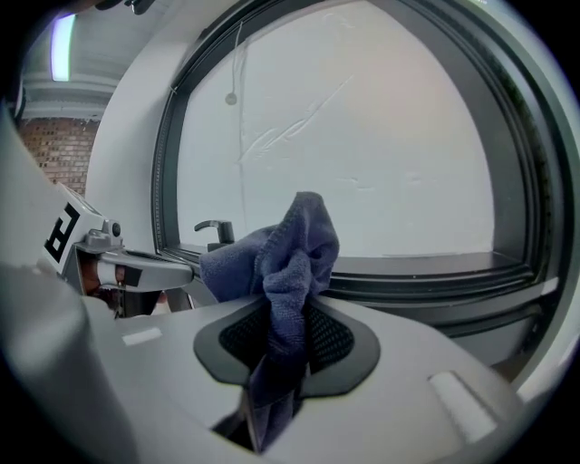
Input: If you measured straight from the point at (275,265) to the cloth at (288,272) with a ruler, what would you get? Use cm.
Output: Roughly 1.1 cm
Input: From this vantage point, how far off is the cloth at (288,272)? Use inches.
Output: Roughly 3.4 in
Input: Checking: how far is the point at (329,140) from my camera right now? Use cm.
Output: Roughly 16.6 cm
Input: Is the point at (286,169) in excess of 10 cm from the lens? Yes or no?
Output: Yes
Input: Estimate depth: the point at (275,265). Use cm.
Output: Roughly 9.4 cm
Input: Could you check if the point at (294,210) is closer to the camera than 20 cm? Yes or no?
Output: Yes
